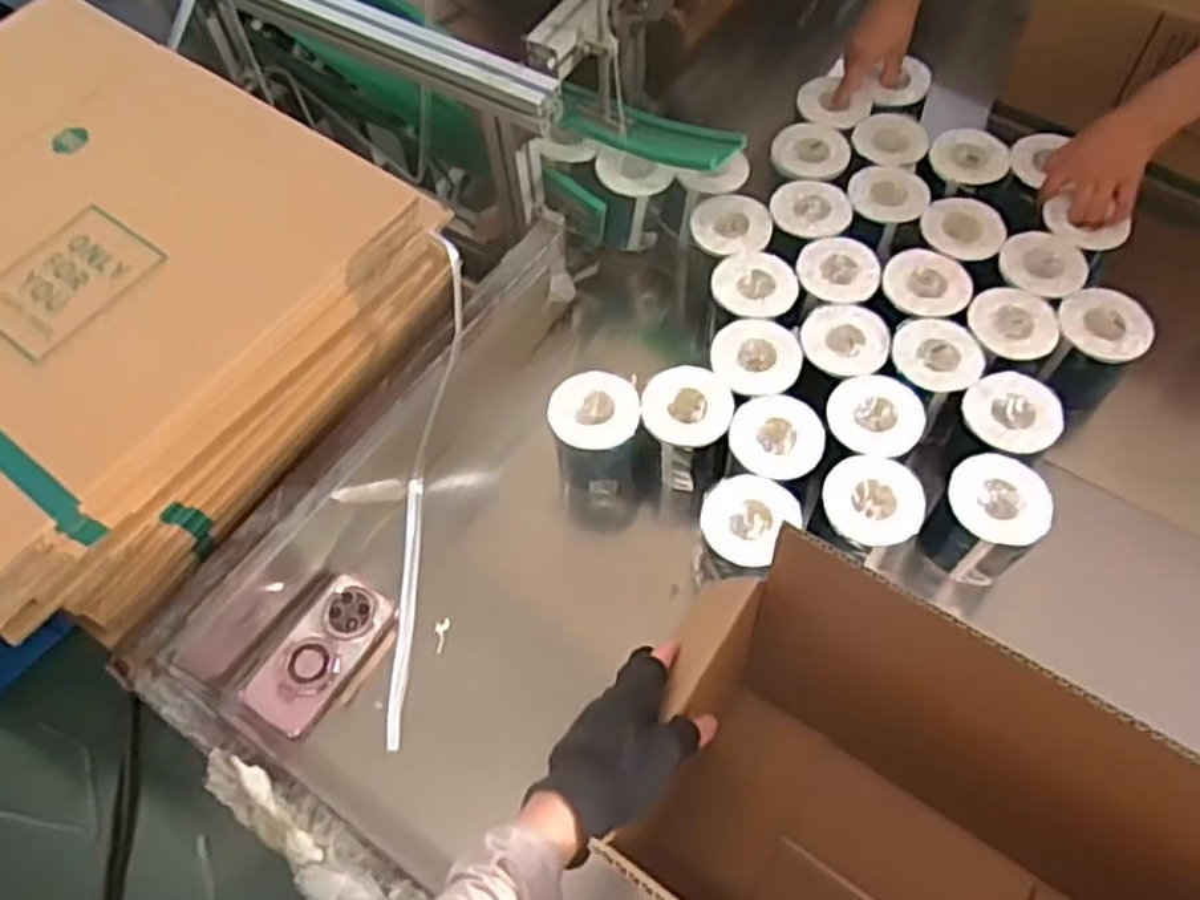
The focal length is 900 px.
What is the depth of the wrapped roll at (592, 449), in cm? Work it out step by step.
Endpoints: (593, 370), (593, 528)
Actual size ≈ 17.9 cm
Size in pixels = 528 − 370 = 158 px
Distance from the camera = focal length × actual size / size in pixels = 900 × 17.9 / 158 = 102.0 cm
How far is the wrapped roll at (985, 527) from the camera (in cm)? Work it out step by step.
Endpoints: (1025, 464), (950, 578)
Actual size ≈ 13.7 cm
Size in pixels = √((1025 − 950)² + (578 − 464)²) = 136 px
Distance from the camera = focal length × actual size / size in pixels = 900 × 13.7 / 136 = 90.7 cm
